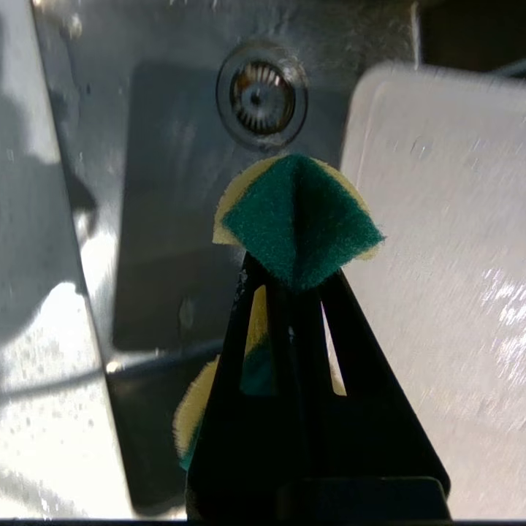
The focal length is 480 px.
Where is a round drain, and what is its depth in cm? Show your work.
Pixel: (261, 79)
Edge pixels: (261, 42), (261, 148)
Size in pixels = 148 - 42 = 106 px
Physical size ≈ 12.0 cm
Depth = focal length * physical size / size in pixels = 480 * 12.0 / 106 = 54.3 cm
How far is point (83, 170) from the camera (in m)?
0.47
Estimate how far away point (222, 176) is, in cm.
54.2
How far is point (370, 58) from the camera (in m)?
0.62
